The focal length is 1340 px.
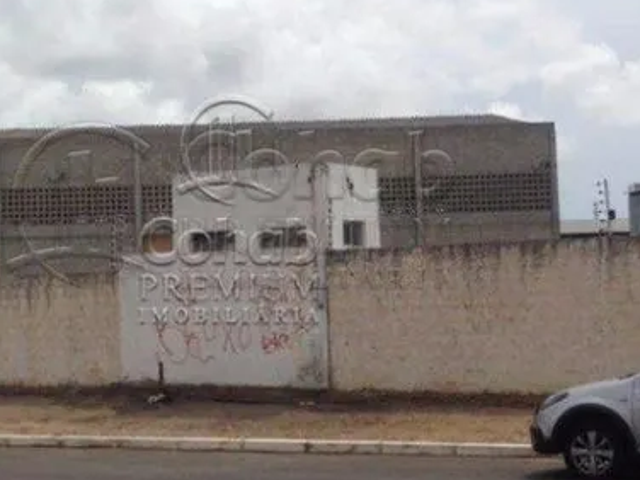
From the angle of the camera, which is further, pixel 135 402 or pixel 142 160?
pixel 142 160

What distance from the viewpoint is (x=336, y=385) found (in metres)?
21.5

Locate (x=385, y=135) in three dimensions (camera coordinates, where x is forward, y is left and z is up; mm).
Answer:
(54798, -2651, 4271)

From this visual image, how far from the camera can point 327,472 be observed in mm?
14847

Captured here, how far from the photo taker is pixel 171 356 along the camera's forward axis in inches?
893

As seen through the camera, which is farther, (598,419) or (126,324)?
(126,324)

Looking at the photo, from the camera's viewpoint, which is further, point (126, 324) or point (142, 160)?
point (142, 160)

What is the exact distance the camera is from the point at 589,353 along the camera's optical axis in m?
19.9

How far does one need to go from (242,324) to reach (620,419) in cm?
989

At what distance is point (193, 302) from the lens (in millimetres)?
22570

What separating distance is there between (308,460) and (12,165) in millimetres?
38263

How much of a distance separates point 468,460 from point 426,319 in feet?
17.5

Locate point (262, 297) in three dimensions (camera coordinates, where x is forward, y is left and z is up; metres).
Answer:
(22.10, 0.95, -0.94)

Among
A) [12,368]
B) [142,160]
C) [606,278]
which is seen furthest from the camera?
[142,160]

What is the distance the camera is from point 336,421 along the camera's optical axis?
1966cm

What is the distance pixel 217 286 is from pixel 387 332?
316cm

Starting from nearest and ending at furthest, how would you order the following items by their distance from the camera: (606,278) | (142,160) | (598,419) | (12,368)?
(598,419) < (606,278) < (12,368) < (142,160)

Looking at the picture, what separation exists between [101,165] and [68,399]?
30307 mm

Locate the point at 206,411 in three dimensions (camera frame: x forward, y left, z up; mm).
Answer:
(21246, 1804, -2720)

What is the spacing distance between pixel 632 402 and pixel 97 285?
1222 centimetres

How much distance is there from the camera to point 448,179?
53681mm

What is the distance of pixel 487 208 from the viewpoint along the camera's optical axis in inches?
2130

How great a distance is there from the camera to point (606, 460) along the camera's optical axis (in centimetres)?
1339
